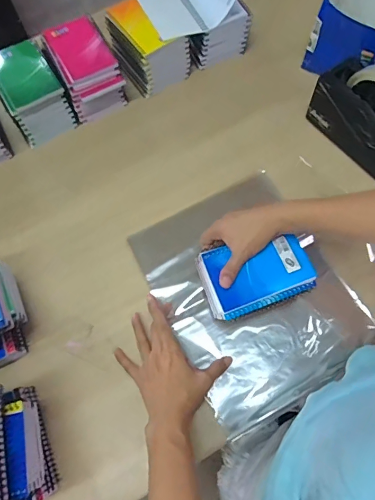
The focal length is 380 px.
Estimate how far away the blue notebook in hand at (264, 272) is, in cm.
50.2
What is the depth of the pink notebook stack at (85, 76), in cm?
67.8
